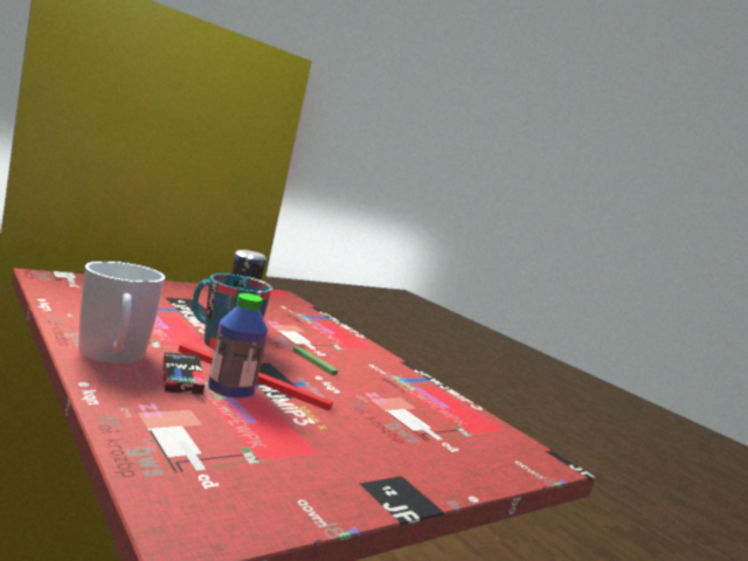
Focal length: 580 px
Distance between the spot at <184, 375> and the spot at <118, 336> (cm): 9 cm
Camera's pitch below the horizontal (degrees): 9°
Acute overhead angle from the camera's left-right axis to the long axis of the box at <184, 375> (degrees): 69°
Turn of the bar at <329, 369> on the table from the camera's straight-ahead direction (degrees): 47°
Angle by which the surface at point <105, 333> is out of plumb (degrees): 5°
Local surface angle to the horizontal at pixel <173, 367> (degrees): 0°
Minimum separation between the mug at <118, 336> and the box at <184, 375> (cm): 2 cm
